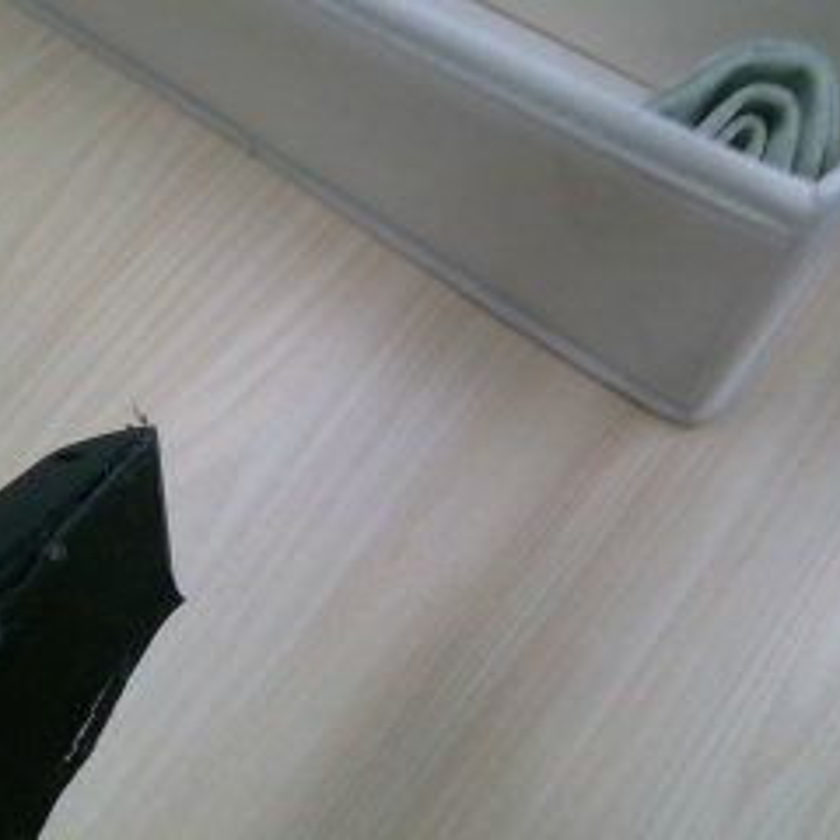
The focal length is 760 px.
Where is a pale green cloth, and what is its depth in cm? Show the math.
Position in the image: (754, 96)
Opposite edges: (699, 66), (837, 125)
Span in pixels = √((837 − 699)² + (125 − 66)²) = 150 px
Physical span ≈ 3.3 cm
Distance = focal length × physical span ÷ span in pixels = 760 × 3.3 ÷ 150 = 16.7 cm
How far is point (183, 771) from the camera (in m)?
0.204
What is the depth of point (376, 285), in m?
0.258
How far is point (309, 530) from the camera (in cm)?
22.8
